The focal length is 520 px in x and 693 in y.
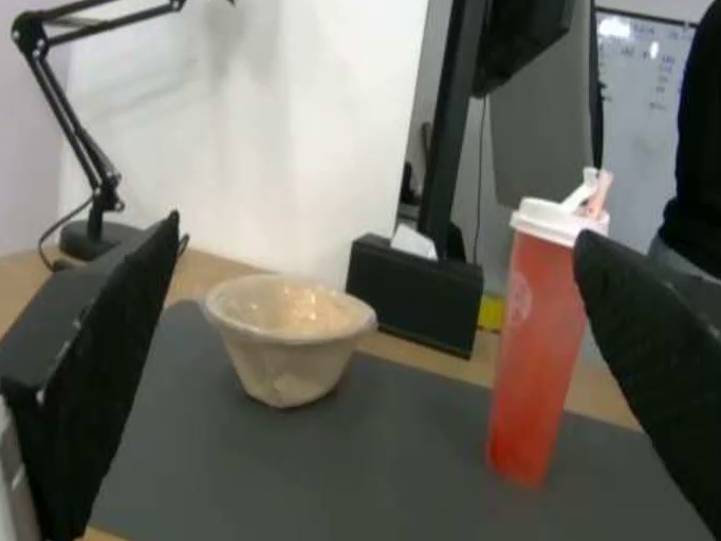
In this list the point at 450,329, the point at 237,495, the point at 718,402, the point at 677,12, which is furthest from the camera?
the point at 677,12

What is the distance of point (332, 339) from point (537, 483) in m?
0.21

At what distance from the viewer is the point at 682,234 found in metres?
1.27

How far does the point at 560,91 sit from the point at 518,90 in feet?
0.72

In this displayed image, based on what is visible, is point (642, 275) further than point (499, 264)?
No

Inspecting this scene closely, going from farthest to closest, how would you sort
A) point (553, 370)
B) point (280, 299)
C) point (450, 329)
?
point (450, 329)
point (280, 299)
point (553, 370)

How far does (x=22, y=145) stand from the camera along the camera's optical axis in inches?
35.75

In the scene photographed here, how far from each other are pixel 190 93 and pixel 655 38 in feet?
9.01

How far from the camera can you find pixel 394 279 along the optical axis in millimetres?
776

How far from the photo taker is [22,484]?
0.08 metres

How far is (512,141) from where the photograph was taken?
2.18 meters

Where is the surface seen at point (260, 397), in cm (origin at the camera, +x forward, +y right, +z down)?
(48.4, -9.6, 9.0)

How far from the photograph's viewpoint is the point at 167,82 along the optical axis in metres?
0.97

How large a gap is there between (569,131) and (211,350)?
168.3 cm

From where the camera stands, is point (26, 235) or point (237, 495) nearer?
point (237, 495)

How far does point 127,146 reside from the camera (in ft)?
3.24

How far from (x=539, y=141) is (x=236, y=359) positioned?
6.000ft

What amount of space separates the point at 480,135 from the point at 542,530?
2.66 meters

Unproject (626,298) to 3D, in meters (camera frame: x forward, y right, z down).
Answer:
(0.112, 0.057, 0.004)

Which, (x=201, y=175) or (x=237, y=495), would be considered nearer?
(x=237, y=495)

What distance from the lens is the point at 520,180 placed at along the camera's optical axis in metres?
2.17

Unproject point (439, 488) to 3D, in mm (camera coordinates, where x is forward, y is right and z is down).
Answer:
(441, 65, 138)

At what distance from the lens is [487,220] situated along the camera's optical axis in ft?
9.78
